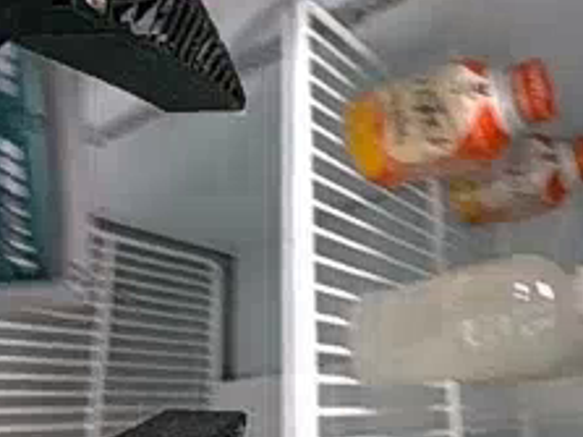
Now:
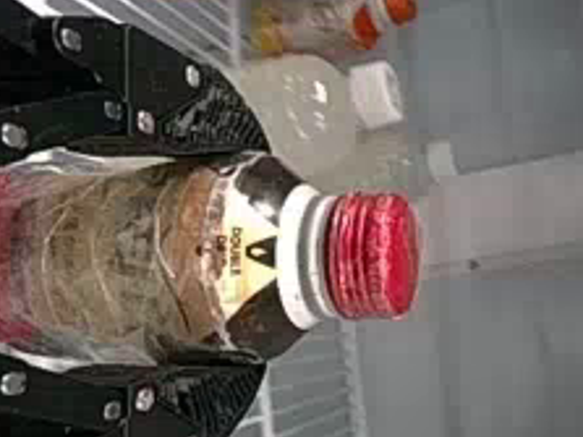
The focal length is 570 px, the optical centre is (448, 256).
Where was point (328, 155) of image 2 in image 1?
[551, 349]
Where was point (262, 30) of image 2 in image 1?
[460, 196]
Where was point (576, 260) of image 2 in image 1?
out of view
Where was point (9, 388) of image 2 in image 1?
on the gripper
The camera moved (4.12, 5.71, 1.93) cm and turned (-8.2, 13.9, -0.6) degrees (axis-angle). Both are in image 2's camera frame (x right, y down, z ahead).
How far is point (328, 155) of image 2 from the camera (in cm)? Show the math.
Match in image 1: (551, 349)
Lens distortion: small
Without the rotation = (551, 349) rotated by (8.2, -13.9, 0.6) degrees = (410, 266)
Shift in y = 266 − 155 = 111 px
Pixels from centre = 266 − 256 = 10 px
Depth = (focal length × move down − pixels from centre × move ahead) ÷ shift = (570 × 5.71 − 10 × 1.93) ÷ 111 = (3254.7 − 19.3) ÷ 111 = 3235.4 ÷ 111 = 29.1 cm
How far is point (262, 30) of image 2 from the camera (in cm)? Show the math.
Match in image 1: (460, 196)
Lens distortion: small
Without the rotation = (460, 196) rotated by (8.2, -13.9, 0.6) degrees = (319, 108)
Shift in y = 108 − 30 = 78 px
Pixels from centre = 108 − 256 = -148 px
Depth = (focal length × move down − pixels from centre × move ahead) ÷ shift = (570 × 5.71 − (-148) × 1.93) ÷ 78 = (3254.7 − (-285.64)) ÷ 78 = 3540.34 ÷ 78 = 45.4 cm
